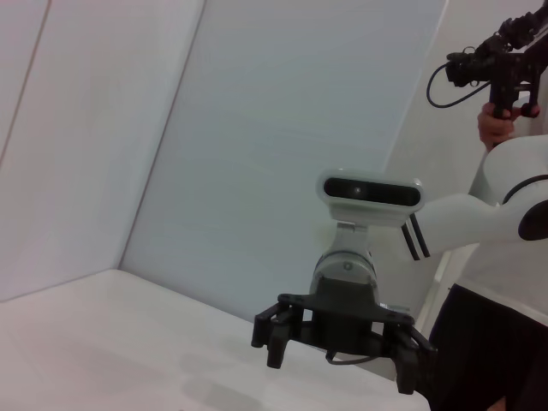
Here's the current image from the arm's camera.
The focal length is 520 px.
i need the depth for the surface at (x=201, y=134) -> 0.921 m
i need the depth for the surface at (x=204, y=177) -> 0.926 m
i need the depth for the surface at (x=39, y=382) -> 0.531 m
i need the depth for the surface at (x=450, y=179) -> 1.702 m
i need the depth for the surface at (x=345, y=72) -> 0.862 m
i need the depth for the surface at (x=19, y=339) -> 0.602 m
